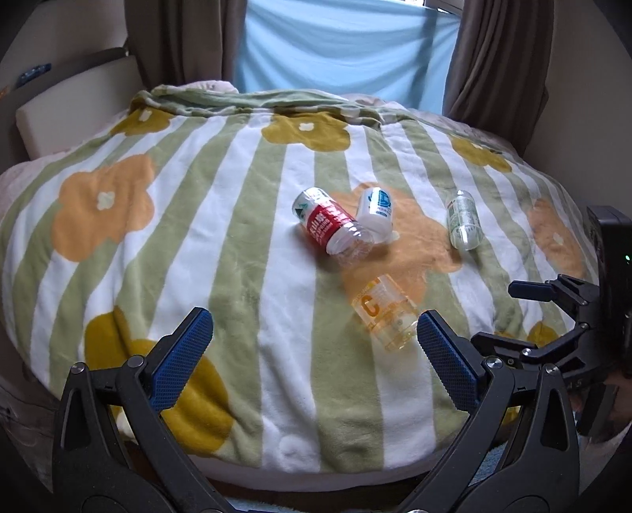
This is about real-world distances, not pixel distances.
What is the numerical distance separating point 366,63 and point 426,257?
3.557 ft

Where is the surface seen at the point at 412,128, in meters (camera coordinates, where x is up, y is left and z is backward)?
(0.380, -0.316, -0.690)

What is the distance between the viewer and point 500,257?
0.389 metres

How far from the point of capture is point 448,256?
15.58 inches

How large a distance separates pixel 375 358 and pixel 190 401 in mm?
224

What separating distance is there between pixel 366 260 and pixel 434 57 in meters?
1.225

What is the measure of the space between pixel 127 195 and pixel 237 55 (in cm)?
94.6

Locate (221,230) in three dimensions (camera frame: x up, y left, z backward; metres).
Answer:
(0.024, 0.153, -0.378)

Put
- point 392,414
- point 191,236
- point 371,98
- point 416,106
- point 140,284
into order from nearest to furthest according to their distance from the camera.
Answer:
point 392,414
point 140,284
point 191,236
point 371,98
point 416,106

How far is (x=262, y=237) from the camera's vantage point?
15.08 inches

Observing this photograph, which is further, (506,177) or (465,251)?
(506,177)

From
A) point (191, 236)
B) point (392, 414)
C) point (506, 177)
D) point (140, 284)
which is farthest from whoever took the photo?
point (506, 177)

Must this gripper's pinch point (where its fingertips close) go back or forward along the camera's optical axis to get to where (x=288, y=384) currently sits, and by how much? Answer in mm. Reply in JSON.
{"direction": "forward", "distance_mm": 107}

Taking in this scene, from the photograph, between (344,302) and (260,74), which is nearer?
(344,302)

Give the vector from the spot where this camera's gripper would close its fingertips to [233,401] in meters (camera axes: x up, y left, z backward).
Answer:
(-0.134, 0.088, -0.082)

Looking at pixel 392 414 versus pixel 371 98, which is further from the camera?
pixel 371 98

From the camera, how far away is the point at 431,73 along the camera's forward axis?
3.089 feet

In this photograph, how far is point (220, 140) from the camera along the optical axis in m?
0.575

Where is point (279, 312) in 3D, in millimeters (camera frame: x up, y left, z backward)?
(-85, 46, -297)

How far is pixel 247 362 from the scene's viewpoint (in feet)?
0.809

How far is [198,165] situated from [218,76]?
28.99 inches

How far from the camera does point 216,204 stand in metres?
0.421

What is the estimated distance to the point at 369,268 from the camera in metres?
0.372

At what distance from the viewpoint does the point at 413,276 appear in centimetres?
37.4

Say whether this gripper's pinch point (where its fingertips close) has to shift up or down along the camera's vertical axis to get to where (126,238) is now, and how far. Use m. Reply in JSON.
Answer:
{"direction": "up", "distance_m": 0.045}

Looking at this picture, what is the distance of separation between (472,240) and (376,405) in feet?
1.049

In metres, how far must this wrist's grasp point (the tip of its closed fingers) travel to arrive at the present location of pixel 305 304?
0.190
